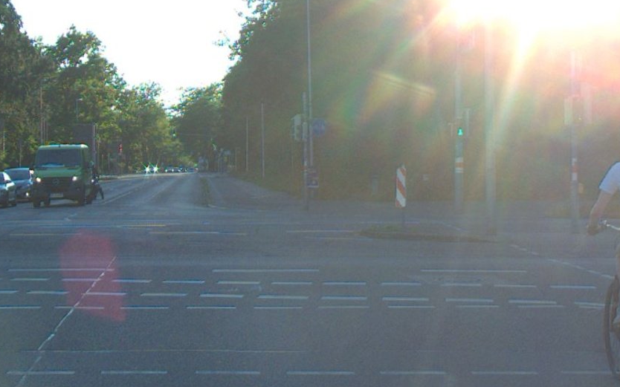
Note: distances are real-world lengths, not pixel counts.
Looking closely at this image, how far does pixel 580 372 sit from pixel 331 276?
7.41 meters

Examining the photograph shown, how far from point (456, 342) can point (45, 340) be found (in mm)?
3587

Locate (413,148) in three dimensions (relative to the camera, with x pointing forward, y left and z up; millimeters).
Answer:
(46531, -3975, 1642)

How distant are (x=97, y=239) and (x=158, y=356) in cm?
1419

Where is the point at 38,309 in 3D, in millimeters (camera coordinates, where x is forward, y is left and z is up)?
(12578, 2872, -1170)

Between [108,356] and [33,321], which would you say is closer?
[108,356]

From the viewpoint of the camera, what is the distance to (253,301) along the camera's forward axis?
44.5 feet

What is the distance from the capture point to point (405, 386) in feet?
27.9

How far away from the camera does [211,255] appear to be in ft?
65.9

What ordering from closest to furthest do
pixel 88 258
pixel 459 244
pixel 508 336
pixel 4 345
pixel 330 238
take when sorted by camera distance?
1. pixel 4 345
2. pixel 508 336
3. pixel 88 258
4. pixel 459 244
5. pixel 330 238

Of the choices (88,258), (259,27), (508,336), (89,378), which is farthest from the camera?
(259,27)

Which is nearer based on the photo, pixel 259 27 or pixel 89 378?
pixel 89 378

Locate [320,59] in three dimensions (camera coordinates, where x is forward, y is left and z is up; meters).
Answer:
(54.73, -0.44, 5.82)

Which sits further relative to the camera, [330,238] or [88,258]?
[330,238]

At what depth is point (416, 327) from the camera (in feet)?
37.6

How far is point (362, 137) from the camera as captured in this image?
47.5 m

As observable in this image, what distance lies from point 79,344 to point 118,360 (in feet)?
3.06

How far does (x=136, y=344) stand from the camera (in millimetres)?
10321

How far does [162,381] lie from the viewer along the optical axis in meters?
8.50

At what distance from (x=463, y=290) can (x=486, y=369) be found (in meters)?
5.55

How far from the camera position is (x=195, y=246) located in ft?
71.8

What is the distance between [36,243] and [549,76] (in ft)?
78.4

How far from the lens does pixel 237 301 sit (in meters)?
13.5
